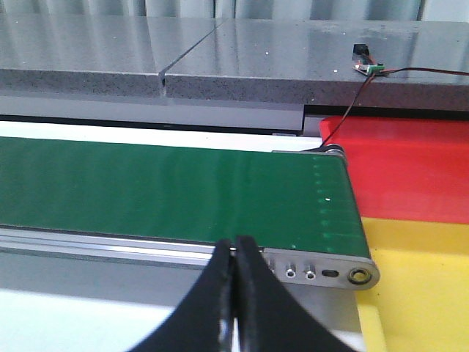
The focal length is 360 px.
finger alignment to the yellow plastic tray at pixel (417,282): 15.7 centimeters right / 13.4 centimeters down.
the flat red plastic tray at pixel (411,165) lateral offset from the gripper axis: 23.6 centimeters right.
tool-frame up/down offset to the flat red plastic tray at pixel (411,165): 9.8 centimeters down.
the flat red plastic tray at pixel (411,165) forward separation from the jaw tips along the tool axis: 36.4 centimeters.
